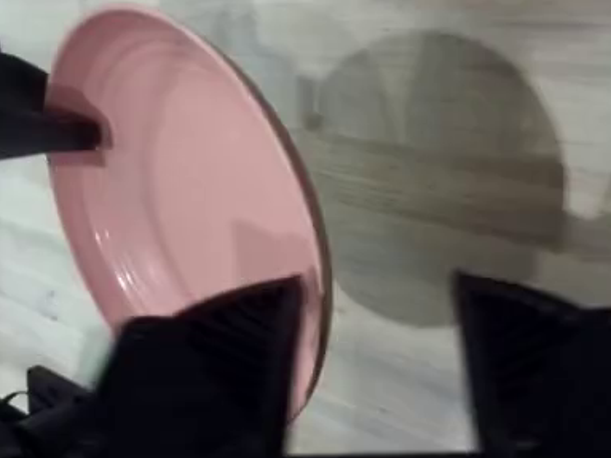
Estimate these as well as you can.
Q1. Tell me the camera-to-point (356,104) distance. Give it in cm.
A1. 38.0 cm

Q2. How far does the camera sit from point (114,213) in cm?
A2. 29.4 cm

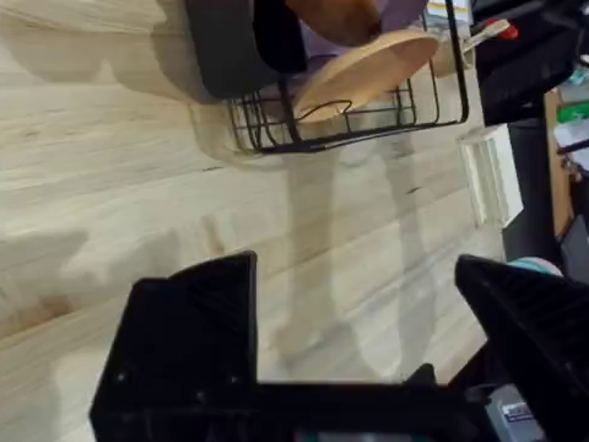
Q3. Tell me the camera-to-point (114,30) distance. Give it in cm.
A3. 39.9 cm

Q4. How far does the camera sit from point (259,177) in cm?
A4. 51.6 cm

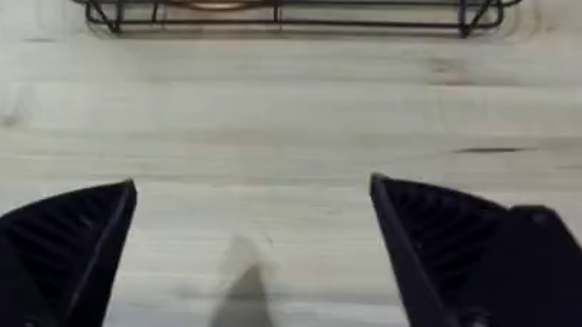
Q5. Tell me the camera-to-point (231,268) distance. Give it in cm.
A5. 40.4 cm

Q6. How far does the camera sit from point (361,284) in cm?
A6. 40.1 cm

